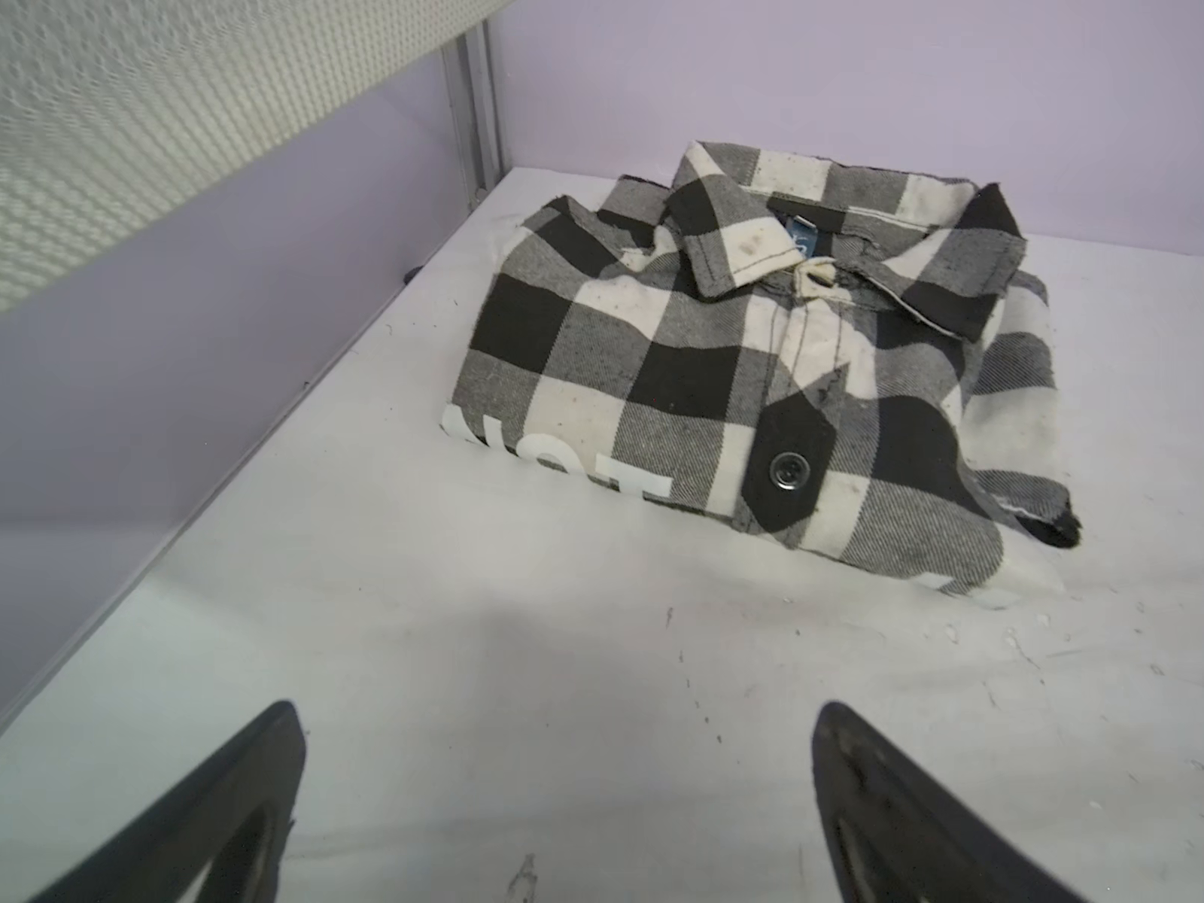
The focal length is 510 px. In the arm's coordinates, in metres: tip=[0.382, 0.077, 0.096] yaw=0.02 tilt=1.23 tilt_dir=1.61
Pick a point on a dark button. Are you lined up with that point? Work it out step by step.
Dark button: at (788, 465)
Where the gripper would land if it went straight down: (576, 824)
Offset right in the picture ≈ 0.079 m
Offset up in the picture ≈ 0.089 m
Picture right, in the arm's axes = (cos(yaw), sin(yaw)) = (cos(0.02), sin(0.02)) = (1.000, 0.020)
Picture up, in the arm's axes = (-sin(yaw), cos(yaw)) = (-0.020, 1.000)
Move = offset right * picture right + offset up * picture up = 0.079 * (1.000, 0.020) + 0.089 * (-0.020, 1.000) = (0.077, 0.091) m
Goal = tip + move = (0.382, 0.077) + (0.077, 0.091) = (0.459, 0.168) m
Length of the move = sqrt(0.077^2 + 0.091^2) = 0.119 m
Lined up (within 0.02 m)? 0.119 >= 0.02, so no
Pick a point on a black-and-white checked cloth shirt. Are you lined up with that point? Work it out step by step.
Black-and-white checked cloth shirt: at (824, 399)
Where the gripper would land if it went straight down: (576, 824)
Offset right in the picture ≈ 0.095 m
Offset up in the picture ≈ 0.110 m
Picture right, in the arm's axes = (cos(yaw), sin(yaw)) = (cos(0.02), sin(0.02)) = (1.000, 0.020)
Picture up, in the arm's axes = (-sin(yaw), cos(yaw)) = (-0.020, 1.000)
Move = offset right * picture right + offset up * picture up = 0.095 * (1.000, 0.020) + 0.110 * (-0.020, 1.000) = (0.093, 0.112) m
Goal = tip + move = (0.382, 0.077) + (0.093, 0.112) = (0.475, 0.189) m
Length of the move = sqrt(0.093^2 + 0.112^2) = 0.146 m
Lined up (within 0.02 m)? 0.146 >= 0.02, so no
